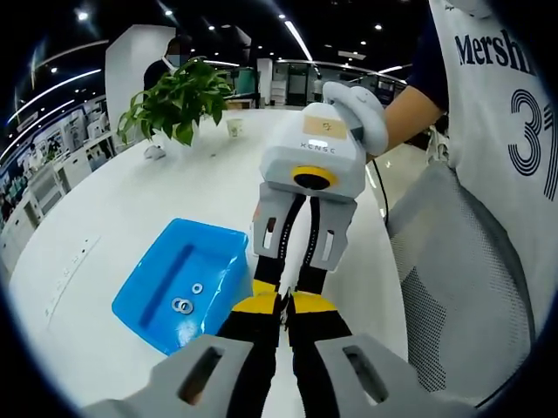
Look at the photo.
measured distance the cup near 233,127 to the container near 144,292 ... 0.664m
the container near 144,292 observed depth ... 0.168m
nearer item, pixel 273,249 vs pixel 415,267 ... Pixel 273,249
